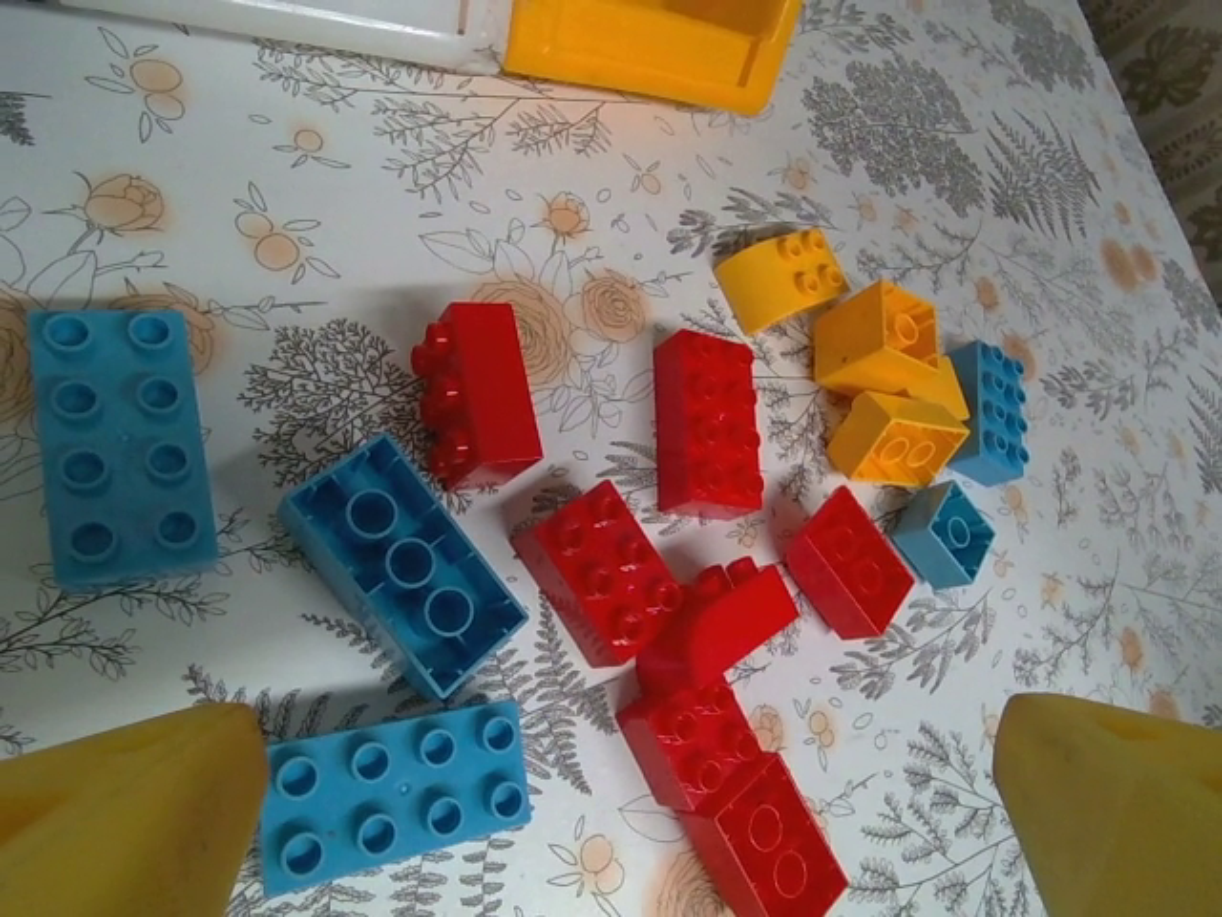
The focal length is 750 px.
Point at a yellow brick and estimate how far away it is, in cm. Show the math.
Location: (787, 276)
Endpoints: (764, 242), (795, 312)
Span in pixels = √((795 - 764)² + (312 - 242)²) = 77 px
Physical span ≈ 3.1 cm
Distance = focal length · physical span / span in pixels = 750 · 3.1 / 77 = 30.2 cm
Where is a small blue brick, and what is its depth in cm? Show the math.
Location: (358, 801)
Endpoints: (378, 726), (402, 858)
Span in pixels = √((402 - 378)² + (858 - 726)²) = 134 px
Physical span ≈ 3.1 cm
Distance = focal length · physical span / span in pixels = 750 · 3.1 / 134 = 17.4 cm
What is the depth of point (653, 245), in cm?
29.6
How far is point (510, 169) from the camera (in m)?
0.271
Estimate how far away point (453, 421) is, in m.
0.210
